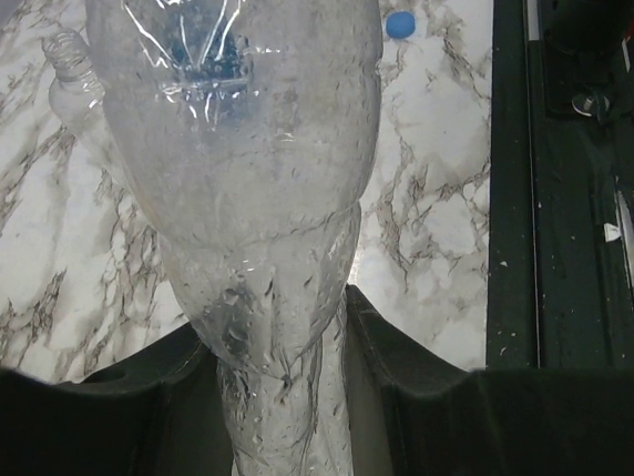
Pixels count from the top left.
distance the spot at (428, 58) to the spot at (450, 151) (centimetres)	13.0
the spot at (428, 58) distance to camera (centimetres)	46.6
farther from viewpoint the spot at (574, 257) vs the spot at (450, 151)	spot at (450, 151)
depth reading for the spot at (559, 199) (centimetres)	36.2
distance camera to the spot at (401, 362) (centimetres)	8.1
